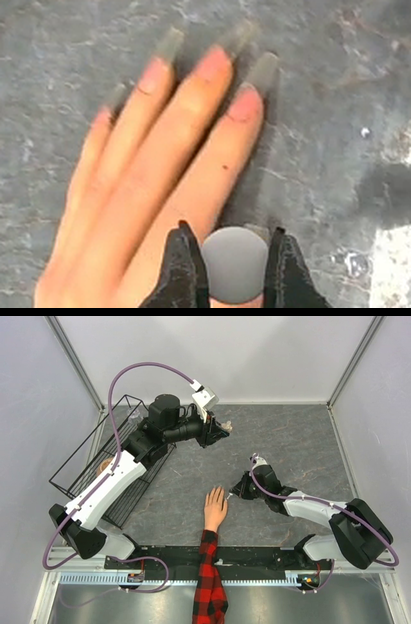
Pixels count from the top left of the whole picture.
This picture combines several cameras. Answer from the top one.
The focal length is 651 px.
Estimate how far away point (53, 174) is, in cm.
26.3
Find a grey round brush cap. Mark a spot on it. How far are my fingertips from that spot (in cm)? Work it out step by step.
Where the fingertips would meet: pixel (245, 249), depth ~ 14.9 cm
Grey round brush cap: pixel (236, 267), depth ~ 12.5 cm
Forward = object depth - fingertip depth = 12.5 - 14.9 = -2.4 cm
Right of the fingertips ~ -0.1 cm
Down from the fingertips ~ 0.0 cm
Total distance = sqrt(forward**2 + right**2 + down**2) = sqrt((-2.4)**2 + (-0.1)**2 + 0.0**2) = 2.4 cm
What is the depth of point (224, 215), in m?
0.210
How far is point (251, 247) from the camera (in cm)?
13.3
